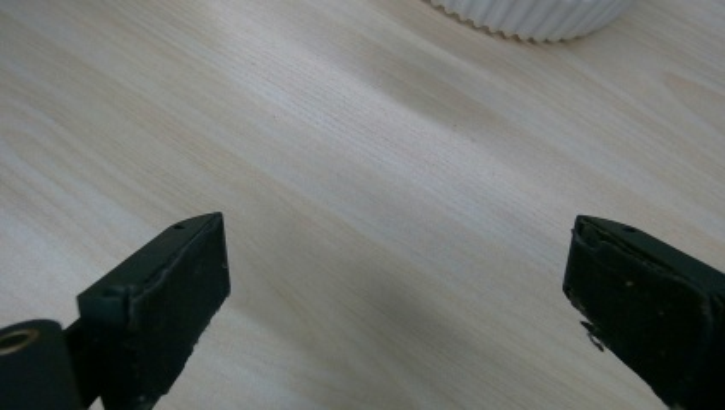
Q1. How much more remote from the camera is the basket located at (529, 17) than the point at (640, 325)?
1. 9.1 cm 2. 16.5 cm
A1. 1

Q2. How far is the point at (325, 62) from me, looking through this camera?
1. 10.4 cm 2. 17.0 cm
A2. 2

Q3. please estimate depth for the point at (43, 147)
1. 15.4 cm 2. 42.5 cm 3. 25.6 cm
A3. 1

